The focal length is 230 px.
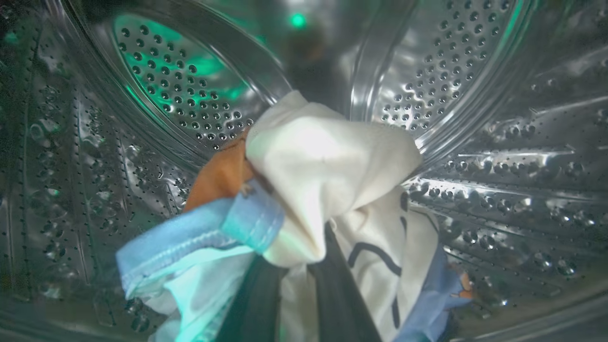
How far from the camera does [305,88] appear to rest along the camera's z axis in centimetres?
27.0

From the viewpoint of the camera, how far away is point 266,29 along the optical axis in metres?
0.233

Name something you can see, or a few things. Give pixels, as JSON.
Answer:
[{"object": "clothes", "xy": [327, 162]}, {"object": "perforated steel drum", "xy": [498, 156]}]

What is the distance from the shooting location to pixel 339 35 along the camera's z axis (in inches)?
9.33

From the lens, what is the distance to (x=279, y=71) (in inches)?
10.24
